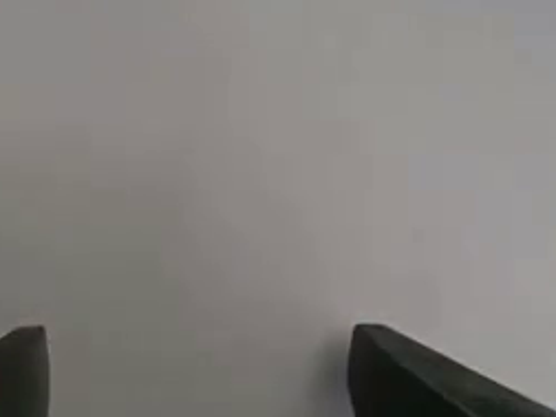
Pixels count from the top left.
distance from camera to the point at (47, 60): 125 mm
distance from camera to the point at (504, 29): 137 mm
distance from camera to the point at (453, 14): 136 mm
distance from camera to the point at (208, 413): 110 mm
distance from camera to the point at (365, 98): 130 mm
